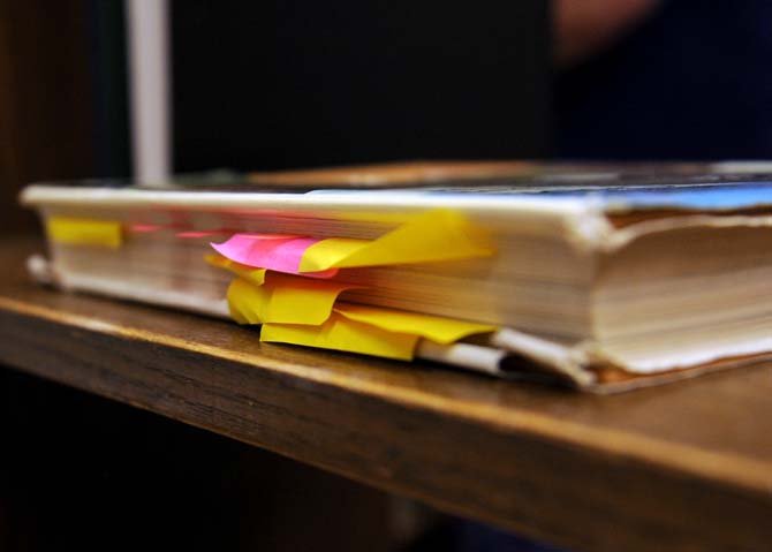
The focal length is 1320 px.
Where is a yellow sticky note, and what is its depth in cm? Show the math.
Location: (403, 243)
Edge pixels: (302, 259), (484, 234)
Size in pixels = √((484 - 302)² + (259 - 234)²) = 184 px
Real size ≈ 4.7 cm
Distance from the camera = focal length · real size / size in pixels = 1320 · 4.7 / 184 = 33.7 cm
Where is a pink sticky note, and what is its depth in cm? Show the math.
Location: (270, 252)
Edge pixels: (212, 243), (337, 269)
Size in pixels = √((337 - 212)² + (269 - 243)²) = 128 px
Real size ≈ 3.6 cm
Distance from the camera = focal length · real size / size in pixels = 1320 · 3.6 / 128 = 37.1 cm
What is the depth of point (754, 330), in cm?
35.6
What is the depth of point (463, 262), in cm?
34.1
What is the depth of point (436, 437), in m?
0.31
